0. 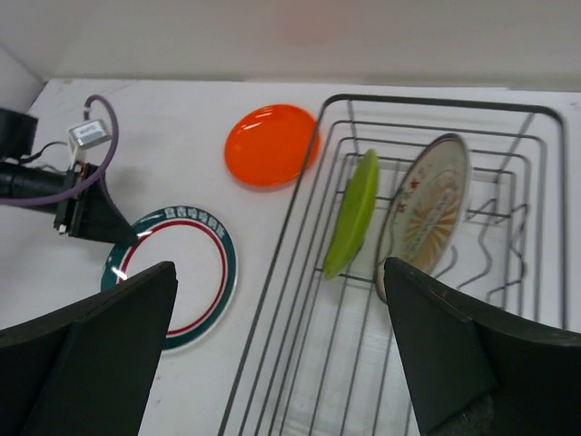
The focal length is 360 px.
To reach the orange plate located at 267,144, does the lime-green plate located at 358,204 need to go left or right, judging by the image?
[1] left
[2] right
1
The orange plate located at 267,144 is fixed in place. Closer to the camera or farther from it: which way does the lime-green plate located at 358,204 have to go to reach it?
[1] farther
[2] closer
1
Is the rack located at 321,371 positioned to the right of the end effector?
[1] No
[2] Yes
2
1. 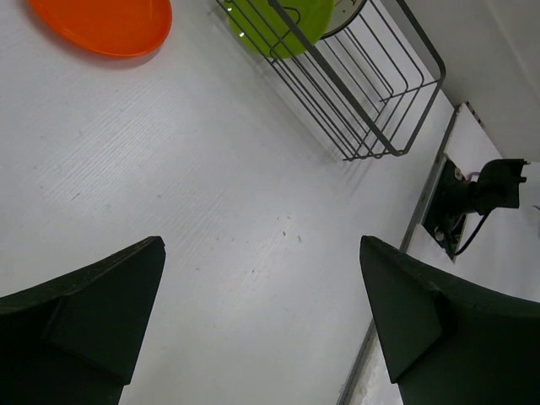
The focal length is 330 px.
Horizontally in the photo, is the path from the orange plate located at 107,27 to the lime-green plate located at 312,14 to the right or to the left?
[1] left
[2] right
2
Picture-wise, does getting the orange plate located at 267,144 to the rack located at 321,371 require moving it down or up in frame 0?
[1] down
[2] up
1
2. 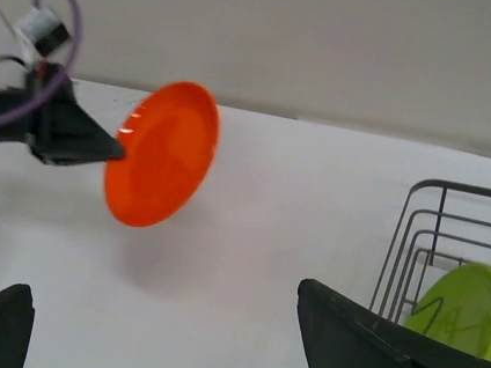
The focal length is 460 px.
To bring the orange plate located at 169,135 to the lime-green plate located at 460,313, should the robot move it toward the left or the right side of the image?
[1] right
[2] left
1
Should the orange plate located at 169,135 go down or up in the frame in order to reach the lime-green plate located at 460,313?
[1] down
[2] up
1
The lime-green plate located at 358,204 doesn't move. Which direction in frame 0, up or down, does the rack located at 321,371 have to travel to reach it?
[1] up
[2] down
1
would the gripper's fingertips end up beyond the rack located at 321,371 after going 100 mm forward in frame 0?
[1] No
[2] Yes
2
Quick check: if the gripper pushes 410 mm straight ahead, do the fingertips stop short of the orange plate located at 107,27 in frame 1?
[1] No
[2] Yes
1
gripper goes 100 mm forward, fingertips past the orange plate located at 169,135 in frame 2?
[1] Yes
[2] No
2
